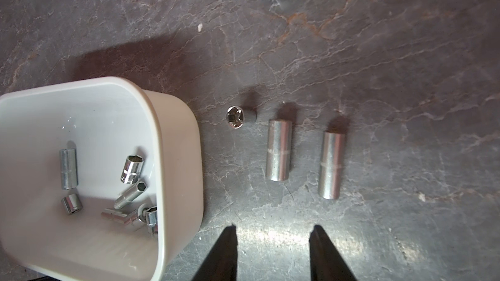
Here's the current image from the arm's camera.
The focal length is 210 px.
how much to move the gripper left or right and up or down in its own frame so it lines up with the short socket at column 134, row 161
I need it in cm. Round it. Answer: To line the gripper up with the short socket at column 134, row 161 in its own frame, it should move 15 centimetres to the left and 5 centimetres down.
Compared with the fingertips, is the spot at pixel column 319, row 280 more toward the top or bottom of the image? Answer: The spot at pixel column 319, row 280 is nearer the bottom of the image than the fingertips.
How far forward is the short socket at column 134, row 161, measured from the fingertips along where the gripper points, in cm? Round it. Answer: Still 13 centimetres.
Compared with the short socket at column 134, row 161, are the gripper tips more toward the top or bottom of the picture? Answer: The gripper tips are nearer the bottom of the picture than the short socket at column 134, row 161.
